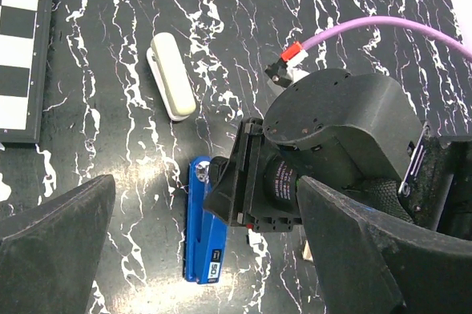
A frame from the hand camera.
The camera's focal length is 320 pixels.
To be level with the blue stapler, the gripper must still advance 65 mm.
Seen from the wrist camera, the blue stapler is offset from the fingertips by 3 mm to the left.
